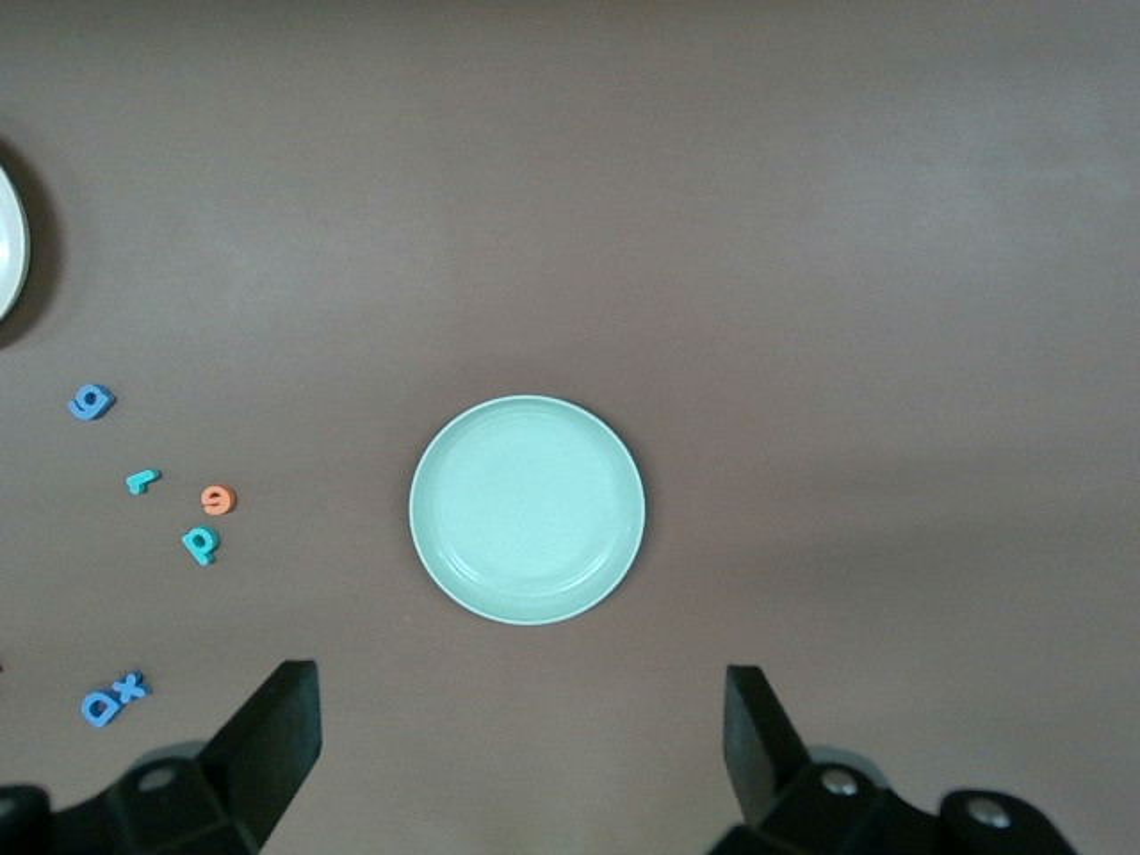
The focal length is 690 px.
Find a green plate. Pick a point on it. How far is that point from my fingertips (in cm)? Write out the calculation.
Where the fingertips would meet: at (529, 681), depth ≈ 16.4 cm
Green plate: at (528, 497), depth ≈ 59.8 cm
Forward = object depth − fingertip depth = 59.8 − 16.4 = 43.4 cm
Right of the fingertips ≈ -2.9 cm
Down from the fingertips ≈ -0.1 cm
Straight-line distance = √(forward² + right² + down²) = √(43.4² + (-2.9)² + (-0.1)²) = 43.5 cm
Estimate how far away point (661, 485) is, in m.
0.601
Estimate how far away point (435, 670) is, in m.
0.627
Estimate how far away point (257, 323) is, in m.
0.585
